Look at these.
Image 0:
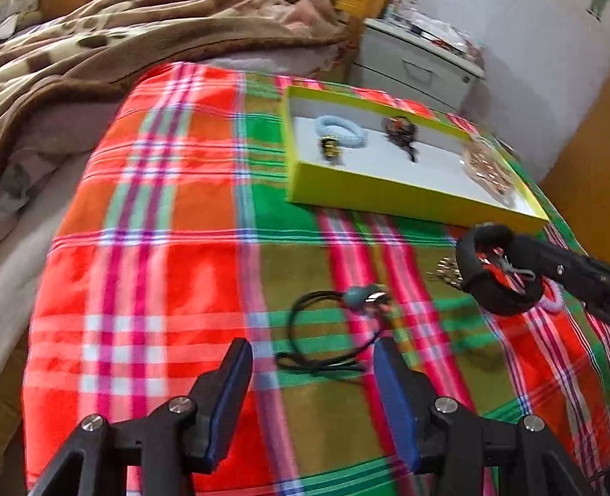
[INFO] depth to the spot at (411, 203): 22.4 centimetres
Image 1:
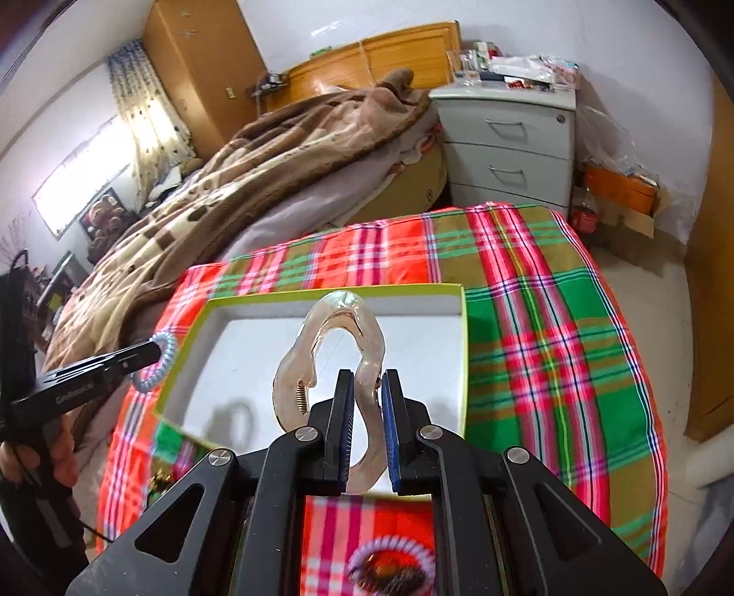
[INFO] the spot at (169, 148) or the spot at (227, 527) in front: the spot at (227, 527)
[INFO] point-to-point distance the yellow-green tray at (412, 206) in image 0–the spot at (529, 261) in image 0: 10.1 centimetres
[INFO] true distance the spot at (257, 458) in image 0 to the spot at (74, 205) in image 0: 18.9 centimetres
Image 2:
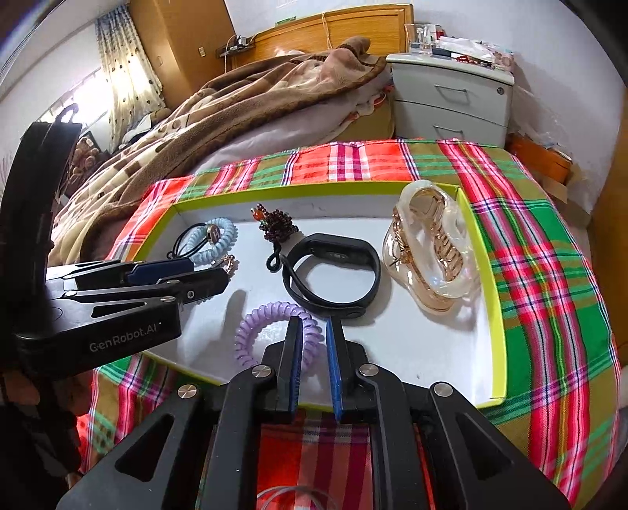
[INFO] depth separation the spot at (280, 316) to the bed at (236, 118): 32.3 centimetres
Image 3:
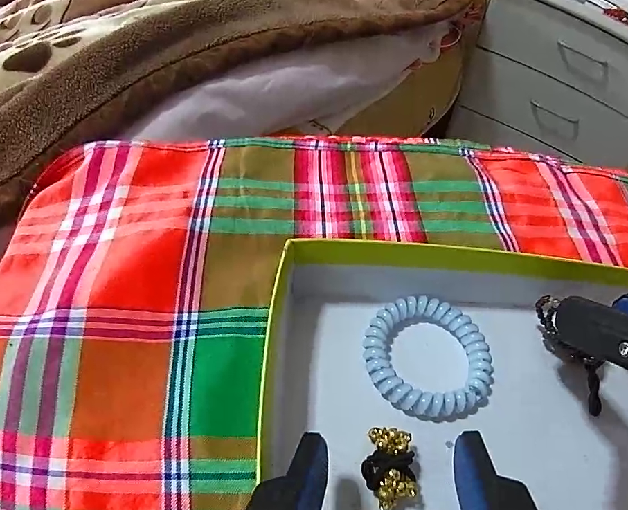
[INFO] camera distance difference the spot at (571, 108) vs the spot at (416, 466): 55.2 centimetres
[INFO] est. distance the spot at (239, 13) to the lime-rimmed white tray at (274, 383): 43.6 centimetres
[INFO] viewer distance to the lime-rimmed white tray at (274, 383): 13.6 centimetres
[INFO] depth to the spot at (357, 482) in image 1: 9.8 centimetres
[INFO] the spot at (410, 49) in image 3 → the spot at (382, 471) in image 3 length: 59.2 centimetres
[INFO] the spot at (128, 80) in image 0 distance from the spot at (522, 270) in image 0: 51.1 centimetres
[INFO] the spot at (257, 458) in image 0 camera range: 10.7 centimetres
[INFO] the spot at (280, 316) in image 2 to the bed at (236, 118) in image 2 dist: 51.9 centimetres
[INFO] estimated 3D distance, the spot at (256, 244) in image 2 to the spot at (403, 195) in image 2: 12.3 centimetres
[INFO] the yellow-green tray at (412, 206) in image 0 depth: 22.6 centimetres
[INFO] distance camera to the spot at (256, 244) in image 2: 20.1 centimetres
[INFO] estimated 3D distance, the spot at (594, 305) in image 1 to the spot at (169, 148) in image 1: 281.6 centimetres
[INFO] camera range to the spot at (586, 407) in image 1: 14.4 centimetres
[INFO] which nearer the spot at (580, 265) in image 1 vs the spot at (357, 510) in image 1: the spot at (357, 510) in image 1
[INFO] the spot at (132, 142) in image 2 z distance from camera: 151.1 centimetres
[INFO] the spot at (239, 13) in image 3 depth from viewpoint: 42.4 centimetres
